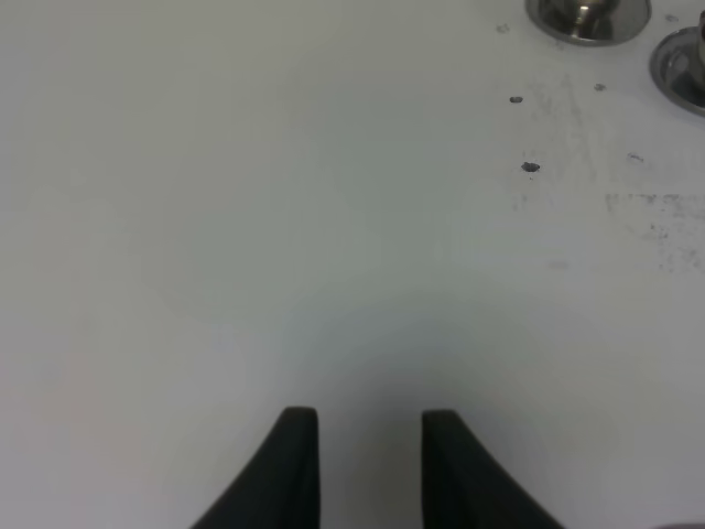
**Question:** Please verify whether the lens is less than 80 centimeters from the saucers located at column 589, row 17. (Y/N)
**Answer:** Y

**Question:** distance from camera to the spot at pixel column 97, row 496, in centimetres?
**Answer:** 32.8 centimeters

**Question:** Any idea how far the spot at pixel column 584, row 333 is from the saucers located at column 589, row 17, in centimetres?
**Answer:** 26.6 centimeters

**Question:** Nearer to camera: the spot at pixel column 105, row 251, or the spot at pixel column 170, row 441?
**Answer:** the spot at pixel column 170, row 441

